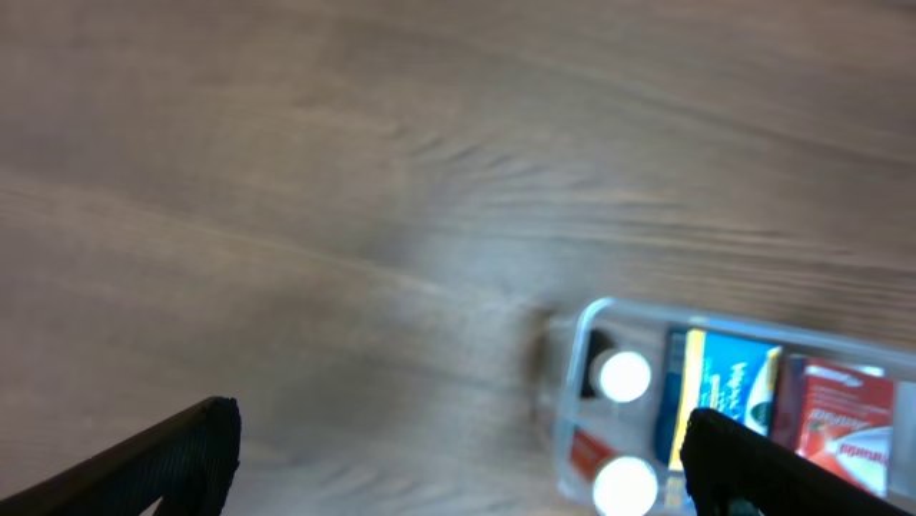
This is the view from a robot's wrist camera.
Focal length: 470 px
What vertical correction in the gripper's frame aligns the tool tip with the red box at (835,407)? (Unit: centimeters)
down: 17.8
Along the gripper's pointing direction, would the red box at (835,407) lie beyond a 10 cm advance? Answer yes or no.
Yes.
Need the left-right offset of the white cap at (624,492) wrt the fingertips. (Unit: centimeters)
right: 9.1
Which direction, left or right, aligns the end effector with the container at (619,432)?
right
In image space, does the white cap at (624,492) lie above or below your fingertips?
Below.
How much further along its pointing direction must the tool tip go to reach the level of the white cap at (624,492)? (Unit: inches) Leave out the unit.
4.0
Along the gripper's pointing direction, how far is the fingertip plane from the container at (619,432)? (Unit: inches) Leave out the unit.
8.8
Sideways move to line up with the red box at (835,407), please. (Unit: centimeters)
right: 28.0
